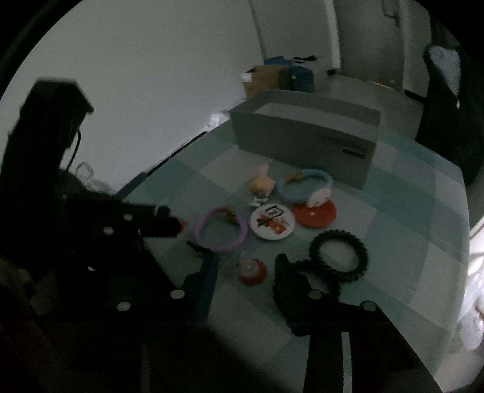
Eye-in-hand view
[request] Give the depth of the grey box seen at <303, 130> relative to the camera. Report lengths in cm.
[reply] 16.9 centimeters.
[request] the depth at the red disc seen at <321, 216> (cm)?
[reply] 15.8 centimeters.
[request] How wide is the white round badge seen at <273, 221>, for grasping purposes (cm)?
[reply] 4.1 centimeters.
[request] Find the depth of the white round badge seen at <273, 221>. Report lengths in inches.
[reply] 6.5 inches.
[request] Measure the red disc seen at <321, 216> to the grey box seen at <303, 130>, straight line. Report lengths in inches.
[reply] 3.4 inches.
